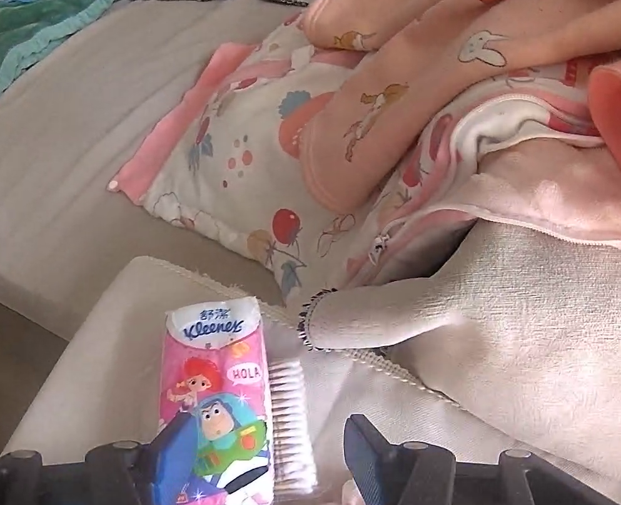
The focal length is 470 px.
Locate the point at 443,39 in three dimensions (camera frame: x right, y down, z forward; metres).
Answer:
(0.075, -0.120, 0.235)

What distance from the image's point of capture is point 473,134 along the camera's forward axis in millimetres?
173

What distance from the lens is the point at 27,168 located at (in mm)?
521

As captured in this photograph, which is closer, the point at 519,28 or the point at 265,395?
the point at 519,28

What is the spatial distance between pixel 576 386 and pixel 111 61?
2.287 ft

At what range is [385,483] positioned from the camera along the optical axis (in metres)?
0.09

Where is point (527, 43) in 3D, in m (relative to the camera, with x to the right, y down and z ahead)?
(0.092, -0.090, 0.168)

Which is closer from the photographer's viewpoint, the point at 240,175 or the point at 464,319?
the point at 464,319

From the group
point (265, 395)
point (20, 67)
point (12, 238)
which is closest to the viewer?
point (265, 395)

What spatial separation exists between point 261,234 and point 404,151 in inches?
6.96

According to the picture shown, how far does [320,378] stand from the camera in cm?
26.5

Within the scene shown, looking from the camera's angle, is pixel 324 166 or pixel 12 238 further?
pixel 12 238

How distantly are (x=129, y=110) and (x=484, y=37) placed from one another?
46.4 centimetres

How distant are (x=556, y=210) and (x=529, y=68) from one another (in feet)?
0.21

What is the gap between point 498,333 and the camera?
0.528ft

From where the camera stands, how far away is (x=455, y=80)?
19.2 cm

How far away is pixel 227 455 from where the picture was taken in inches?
7.75

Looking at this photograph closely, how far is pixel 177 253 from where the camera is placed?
0.41 m

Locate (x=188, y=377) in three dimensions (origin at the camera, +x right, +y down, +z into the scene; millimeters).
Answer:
(-61, 62, 221)

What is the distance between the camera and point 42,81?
2.061ft

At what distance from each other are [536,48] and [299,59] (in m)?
0.26

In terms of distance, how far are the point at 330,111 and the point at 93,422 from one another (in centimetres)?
25.9

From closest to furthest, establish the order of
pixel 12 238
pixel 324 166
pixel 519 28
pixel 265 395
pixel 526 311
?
1. pixel 526 311
2. pixel 519 28
3. pixel 265 395
4. pixel 324 166
5. pixel 12 238
